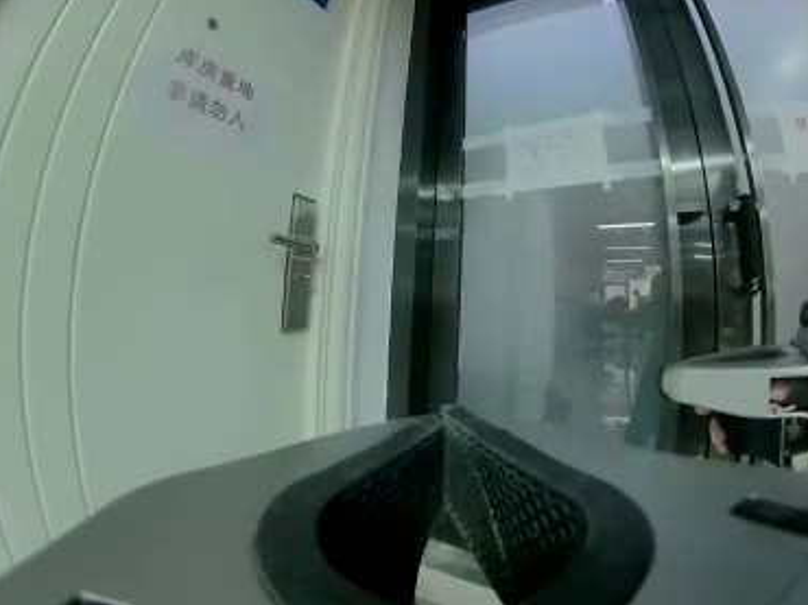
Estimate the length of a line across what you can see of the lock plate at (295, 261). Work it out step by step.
True size ≈ 33.0 cm
Edge pixels: (292, 197), (299, 330)
Size in pixels = √((299 − 292)² + (330 − 197)²) = 133 px
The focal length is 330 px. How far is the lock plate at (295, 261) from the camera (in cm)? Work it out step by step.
Distance = focal length × true size / size in pixels = 330 × 33.0 / 133 = 81.9 cm
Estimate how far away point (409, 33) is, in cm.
118.7
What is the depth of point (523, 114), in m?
1.066
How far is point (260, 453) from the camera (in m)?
0.637
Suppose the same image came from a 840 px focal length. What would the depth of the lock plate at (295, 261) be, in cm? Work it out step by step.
Distance = focal length × true size / size in pixels = 840 × 33.0 / 133 = 208.4 cm
